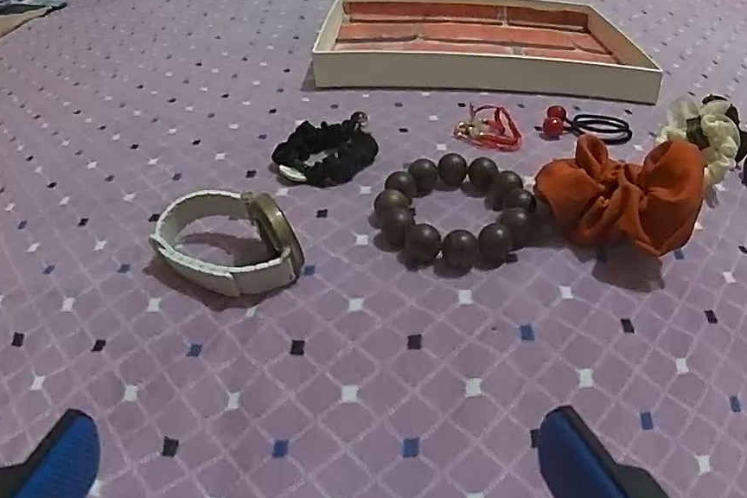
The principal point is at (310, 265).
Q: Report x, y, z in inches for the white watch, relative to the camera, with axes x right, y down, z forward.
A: (-0.6, 0.3, 10.5)
